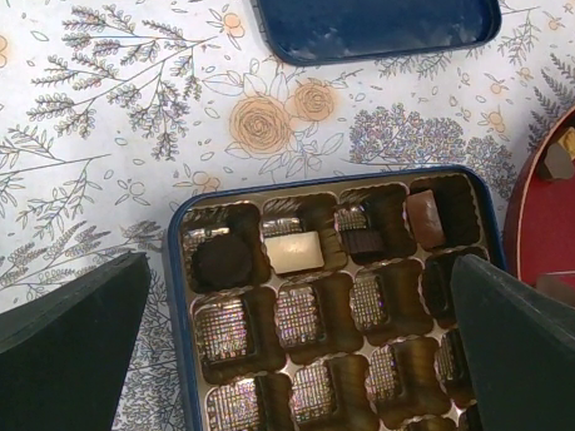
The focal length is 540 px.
Query: What's the camera depth reading for the spot at (237, 103)? A rough figure will do. Write numbers in words.
Result: Thirty-four centimetres
Query: From where this photo was taken, how far away is the spot at (284, 217)? A rough figure will do. Write numbers in words.
Result: Thirty-one centimetres
Query: Please report the distance between the lens and the spot at (361, 58). A rough figure will do. Write numbers in words.
Result: Thirty-six centimetres
Query: Could you work out the distance between the spot at (361, 58) and the spot at (233, 226)? A rough figure will do. Write numbers in words.
Result: Fifteen centimetres
Query: Does the spot at (233, 226) fall at a range of less than 20 centimetres from the camera? Write 1 for yes and 0 for no.
Result: 0
Query: Give me the range from the camera to the spot at (112, 48). A rough figure will do. Write numbers in words.
Result: Thirty-two centimetres
Query: So how far away from us is the spot at (93, 203) in this picture? A rough figure will do. Write numbers in words.
Result: Thirty centimetres
